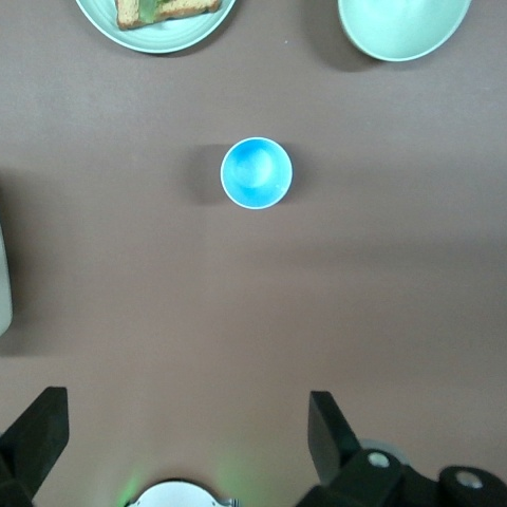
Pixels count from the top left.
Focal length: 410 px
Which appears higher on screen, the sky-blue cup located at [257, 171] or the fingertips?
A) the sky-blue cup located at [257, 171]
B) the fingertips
A
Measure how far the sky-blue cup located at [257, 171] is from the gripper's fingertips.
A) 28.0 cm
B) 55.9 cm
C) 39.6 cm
C
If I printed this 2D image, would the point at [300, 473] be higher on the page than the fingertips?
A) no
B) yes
A
